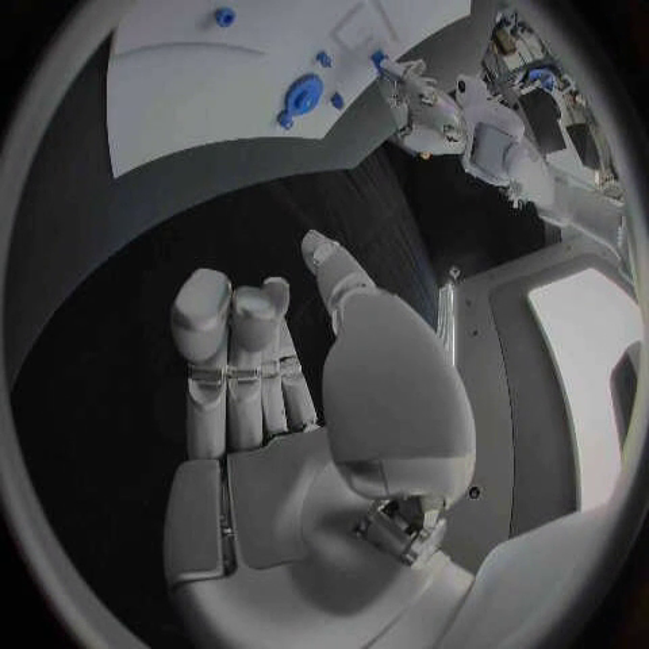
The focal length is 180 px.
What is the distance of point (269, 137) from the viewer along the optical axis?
239 millimetres

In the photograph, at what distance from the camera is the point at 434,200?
221.1 centimetres

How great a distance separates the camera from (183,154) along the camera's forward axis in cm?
14.9

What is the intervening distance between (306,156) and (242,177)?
18.1 cm

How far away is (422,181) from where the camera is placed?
2163 mm

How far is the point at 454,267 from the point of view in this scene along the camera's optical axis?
2.493 metres

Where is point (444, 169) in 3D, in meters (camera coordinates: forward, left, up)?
(1.931, -1.825, 1.808)

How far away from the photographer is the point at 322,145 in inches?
14.75

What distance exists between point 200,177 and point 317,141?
276mm

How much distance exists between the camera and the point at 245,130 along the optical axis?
0.188 m

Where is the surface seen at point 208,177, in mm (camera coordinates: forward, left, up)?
(223, 177, 187)

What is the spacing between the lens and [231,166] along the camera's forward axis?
24.2 cm

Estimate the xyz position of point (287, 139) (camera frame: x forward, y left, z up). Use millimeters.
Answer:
(275, 61, 279)

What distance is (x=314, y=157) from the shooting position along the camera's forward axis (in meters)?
0.416

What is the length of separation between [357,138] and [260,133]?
384mm
